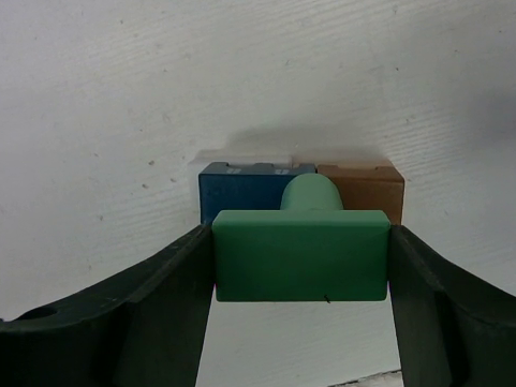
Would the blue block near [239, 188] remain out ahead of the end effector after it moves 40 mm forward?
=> Yep.
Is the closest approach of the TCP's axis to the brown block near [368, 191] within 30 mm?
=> Nope.
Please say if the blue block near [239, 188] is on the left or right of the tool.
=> Left.
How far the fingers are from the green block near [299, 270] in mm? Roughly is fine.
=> 9 mm.
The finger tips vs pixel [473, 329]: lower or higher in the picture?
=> Higher.
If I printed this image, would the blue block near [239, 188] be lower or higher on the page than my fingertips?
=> Higher.
